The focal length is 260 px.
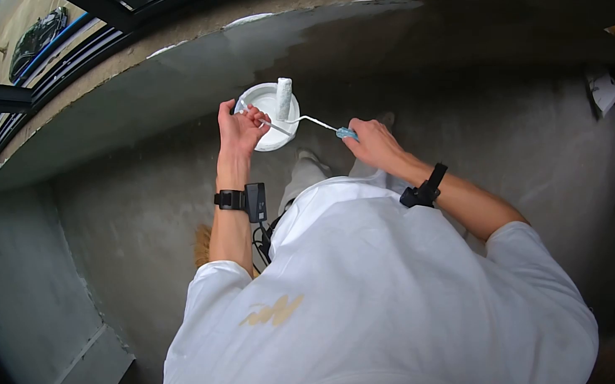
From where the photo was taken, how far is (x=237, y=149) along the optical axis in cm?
48.2

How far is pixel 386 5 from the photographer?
1.552ft

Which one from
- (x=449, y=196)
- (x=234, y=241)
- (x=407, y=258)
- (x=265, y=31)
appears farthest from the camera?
(x=265, y=31)

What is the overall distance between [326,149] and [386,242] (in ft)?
4.639

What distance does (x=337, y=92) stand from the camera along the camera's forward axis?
1.309m

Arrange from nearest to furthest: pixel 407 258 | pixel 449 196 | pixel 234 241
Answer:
pixel 407 258
pixel 449 196
pixel 234 241

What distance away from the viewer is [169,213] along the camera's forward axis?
5.593ft

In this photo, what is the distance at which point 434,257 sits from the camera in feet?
0.856

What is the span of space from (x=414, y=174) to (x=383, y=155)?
66 millimetres

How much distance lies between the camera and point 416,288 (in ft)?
0.720

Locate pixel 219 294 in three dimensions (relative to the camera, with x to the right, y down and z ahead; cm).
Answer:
(-13.7, 15.9, 35.5)

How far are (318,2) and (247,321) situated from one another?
1.928ft

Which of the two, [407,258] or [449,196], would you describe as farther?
[449,196]

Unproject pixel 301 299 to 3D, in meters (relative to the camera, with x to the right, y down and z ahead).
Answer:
(-0.009, 0.112, 0.251)

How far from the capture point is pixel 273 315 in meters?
0.245

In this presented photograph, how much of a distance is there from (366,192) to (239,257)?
26.9 centimetres

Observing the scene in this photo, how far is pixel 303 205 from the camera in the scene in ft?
1.671

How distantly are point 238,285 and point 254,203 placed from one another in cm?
14.8

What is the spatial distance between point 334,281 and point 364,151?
0.925 feet

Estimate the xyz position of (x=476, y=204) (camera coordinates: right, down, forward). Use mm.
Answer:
(280, 29, 365)

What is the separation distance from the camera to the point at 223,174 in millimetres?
473

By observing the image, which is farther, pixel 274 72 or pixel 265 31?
pixel 274 72

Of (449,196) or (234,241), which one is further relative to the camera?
(234,241)
